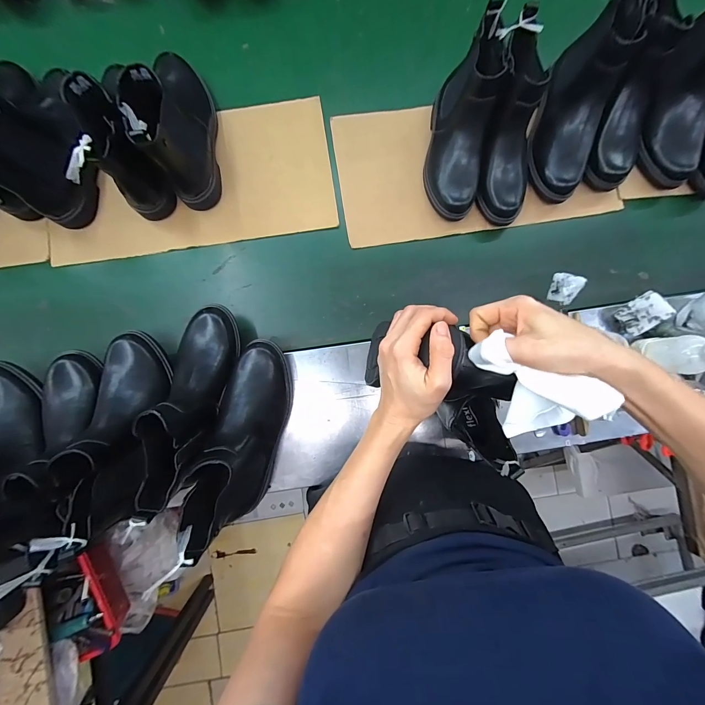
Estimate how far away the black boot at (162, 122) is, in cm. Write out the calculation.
Opposite edges: (158, 55), (212, 208)
True size: about 25.5 cm
Apparent size = sqrt((212 - 158)^2 + (208 - 55)^2) = 162 px
Focal length: about 320 px
Depth = focal length * true size / apparent size = 320 * 25.5 / 162 = 50.4 cm
